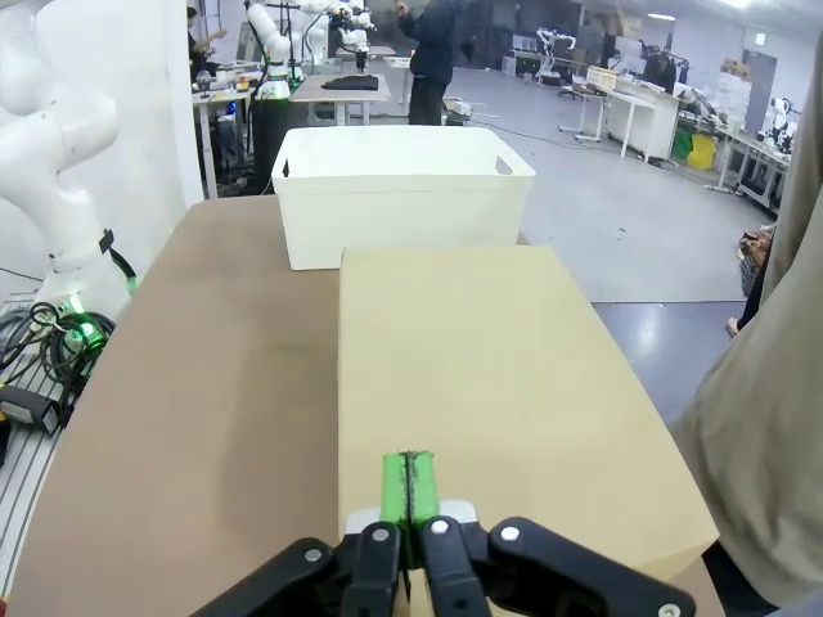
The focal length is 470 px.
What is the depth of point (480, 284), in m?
0.41
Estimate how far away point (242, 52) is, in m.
3.21
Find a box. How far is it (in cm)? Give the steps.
Location: (413, 187)
Endpoints: (280, 200), (531, 186)
Apparent span = sqrt((531 - 280)**2 + (200 - 186)**2) = 251 px
Physical span ~ 33.1 cm
Distance from the camera = focal length * physical span / apparent span = 470 * 33.1 / 251 = 62.0 cm
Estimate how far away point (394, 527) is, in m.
0.10
